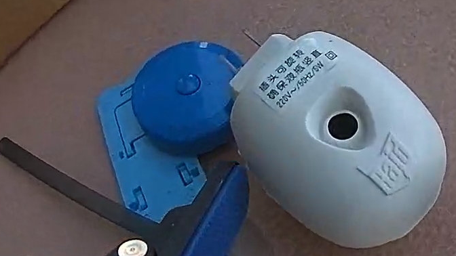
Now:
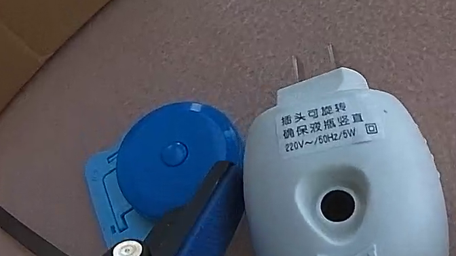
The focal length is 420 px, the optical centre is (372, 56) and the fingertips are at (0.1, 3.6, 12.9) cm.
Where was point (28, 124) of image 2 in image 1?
[43, 62]
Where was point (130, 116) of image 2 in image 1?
[145, 54]
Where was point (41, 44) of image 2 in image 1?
out of view
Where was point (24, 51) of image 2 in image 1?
out of view
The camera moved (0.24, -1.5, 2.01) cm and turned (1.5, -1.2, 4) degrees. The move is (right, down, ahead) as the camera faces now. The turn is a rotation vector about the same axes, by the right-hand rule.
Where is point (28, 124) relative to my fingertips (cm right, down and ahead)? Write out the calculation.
Match in image 1: (43, 62)
Lens distortion: too large to triangulate
Depth ≈ 16.2 cm
Right of the camera ≈ -17.9 cm
Down from the camera ≈ 3.5 cm
Offset = (right, down, depth) - fingertips = (-17.9, 3.5, 16.2) - (0.1, 3.6, 12.9) = (-18.0, -0.1, 3.3) cm
If I closed now, would that point be between the fingertips? no
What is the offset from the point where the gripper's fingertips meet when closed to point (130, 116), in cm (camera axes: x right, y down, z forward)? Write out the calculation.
Match in image 1: (145, 54)
Lens distortion: too large to triangulate
Depth ≈ 16.3 cm
Right of the camera ≈ -10.7 cm
Down from the camera ≈ 2.7 cm
Offset = (right, down, depth) - fingertips = (-10.7, 2.7, 16.3) - (0.1, 3.6, 12.9) = (-10.8, -0.9, 3.4) cm
If I closed now, would that point be between the fingertips? no
